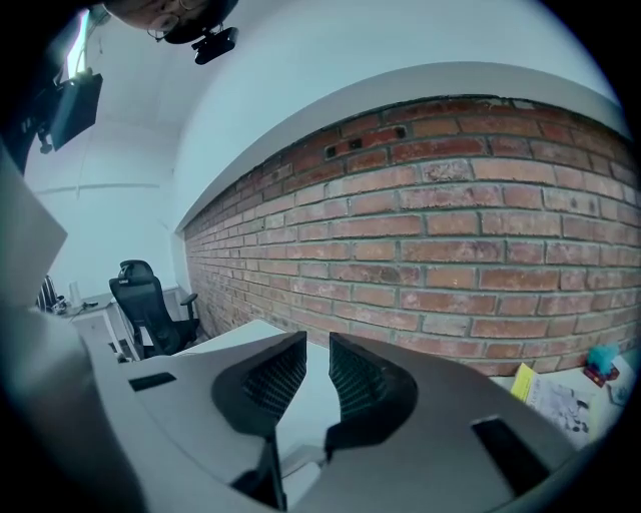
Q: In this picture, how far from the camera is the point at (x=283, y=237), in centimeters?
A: 53.3 centimeters
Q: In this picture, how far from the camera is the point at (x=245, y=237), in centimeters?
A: 68.9 centimeters
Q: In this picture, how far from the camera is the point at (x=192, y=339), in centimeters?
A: 104.9 centimeters
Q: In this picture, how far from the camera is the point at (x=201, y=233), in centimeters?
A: 115.4 centimeters
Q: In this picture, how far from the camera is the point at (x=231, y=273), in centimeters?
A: 83.2 centimeters
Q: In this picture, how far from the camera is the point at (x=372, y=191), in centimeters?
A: 34.1 centimeters
